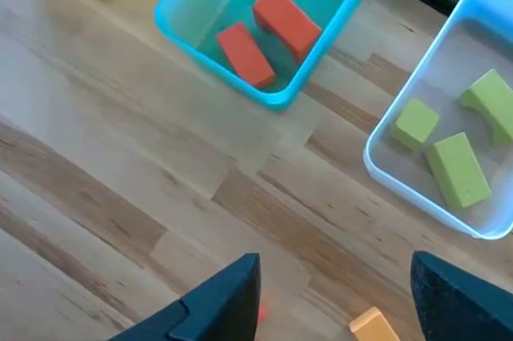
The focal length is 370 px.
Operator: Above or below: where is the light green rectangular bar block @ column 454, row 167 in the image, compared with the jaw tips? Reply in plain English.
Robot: In the image, the light green rectangular bar block @ column 454, row 167 is above the jaw tips.
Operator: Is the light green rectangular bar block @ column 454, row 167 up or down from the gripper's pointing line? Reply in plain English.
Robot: To aim directly at the light green rectangular bar block @ column 454, row 167, the end effector must shift, in its own frame, down.
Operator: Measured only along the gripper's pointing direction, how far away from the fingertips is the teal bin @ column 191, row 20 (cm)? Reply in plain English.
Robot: Along the tool axis, the teal bin @ column 191, row 20 sits beyond the tool tip by 28.0 centimetres.
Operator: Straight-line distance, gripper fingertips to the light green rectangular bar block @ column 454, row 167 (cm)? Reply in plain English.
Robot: The distance from the fingertips to the light green rectangular bar block @ column 454, row 167 is 23.9 centimetres.
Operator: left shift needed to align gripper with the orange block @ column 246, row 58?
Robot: Yes
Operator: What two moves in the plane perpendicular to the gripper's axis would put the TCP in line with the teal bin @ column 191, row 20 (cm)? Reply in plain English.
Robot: Aligning the claw with the teal bin @ column 191, row 20 in gripper coordinates takes 11.7 centimetres to the left and 9.7 centimetres up.
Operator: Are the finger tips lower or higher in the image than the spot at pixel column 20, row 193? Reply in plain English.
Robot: In the image, the finger tips appear lower than the spot at pixel column 20, row 193.
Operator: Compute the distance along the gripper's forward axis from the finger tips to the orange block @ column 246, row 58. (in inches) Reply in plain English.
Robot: Counting only the direction the gripper points, the orange block @ column 246, row 58 is ahead of the jaw tips by 10.4 inches.
